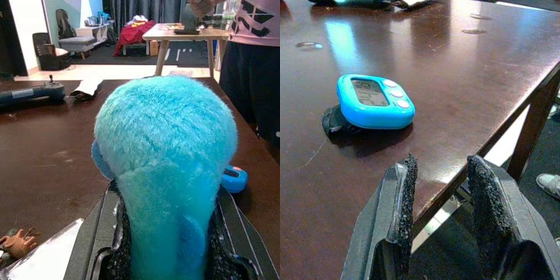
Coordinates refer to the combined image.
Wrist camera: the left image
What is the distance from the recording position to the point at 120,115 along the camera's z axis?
0.259ft

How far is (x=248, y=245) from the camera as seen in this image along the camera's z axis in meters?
0.068

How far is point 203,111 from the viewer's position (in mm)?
78

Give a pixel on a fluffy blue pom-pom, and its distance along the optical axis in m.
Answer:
(166,169), 0.069 m

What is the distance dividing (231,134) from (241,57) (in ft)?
2.634

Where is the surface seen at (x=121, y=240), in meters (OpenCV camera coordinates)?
(-0.006, 0.029, 0.069)

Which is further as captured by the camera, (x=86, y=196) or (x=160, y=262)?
(x=86, y=196)

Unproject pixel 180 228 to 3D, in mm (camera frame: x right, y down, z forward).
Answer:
(12, 26, 70)

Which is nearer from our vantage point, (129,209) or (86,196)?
(129,209)

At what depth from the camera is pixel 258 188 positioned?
11.92 inches

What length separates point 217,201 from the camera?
0.082 meters

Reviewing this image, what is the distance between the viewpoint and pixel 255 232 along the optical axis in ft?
0.237

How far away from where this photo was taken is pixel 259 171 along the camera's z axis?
13.09 inches

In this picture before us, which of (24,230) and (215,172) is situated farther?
(24,230)

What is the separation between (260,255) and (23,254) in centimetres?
21.2

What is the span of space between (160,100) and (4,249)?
0.733 ft

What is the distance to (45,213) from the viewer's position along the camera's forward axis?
0.266 metres

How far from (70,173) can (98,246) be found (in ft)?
0.930
